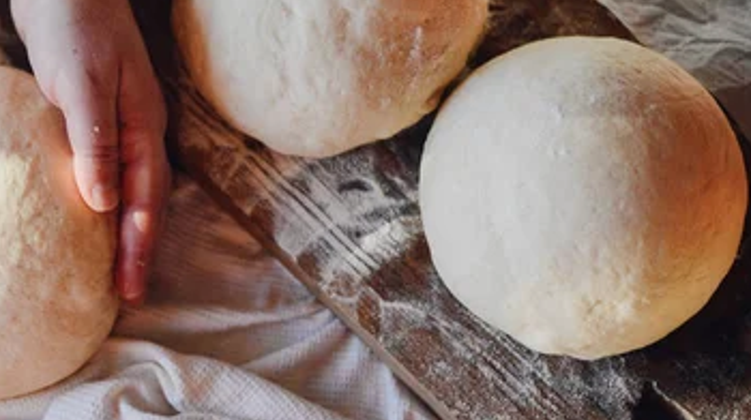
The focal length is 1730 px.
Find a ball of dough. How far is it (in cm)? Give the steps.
Pixel: (582, 196)
Opposite edges: (423, 153), (737, 238)
Size in the image = sqrt((737 - 423)^2 + (238 - 153)^2) = 325 px
Actual size ≈ 15.5 cm
Distance = focal length * actual size / size in the image = 1730 * 15.5 / 325 = 82.5 cm
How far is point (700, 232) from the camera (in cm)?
82.3
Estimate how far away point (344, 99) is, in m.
0.846
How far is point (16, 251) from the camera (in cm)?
84.4
